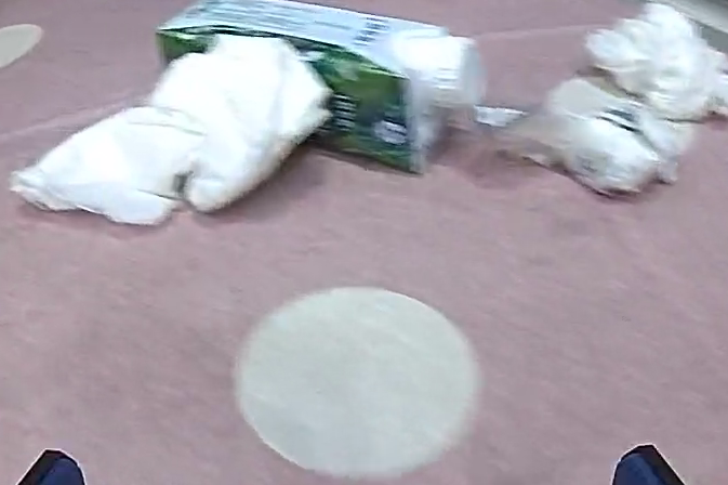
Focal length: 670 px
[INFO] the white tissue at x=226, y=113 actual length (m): 0.098
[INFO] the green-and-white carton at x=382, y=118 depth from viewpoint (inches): 9.5
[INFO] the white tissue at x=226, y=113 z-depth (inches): 9.0
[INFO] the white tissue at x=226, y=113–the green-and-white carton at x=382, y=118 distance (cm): 5.7
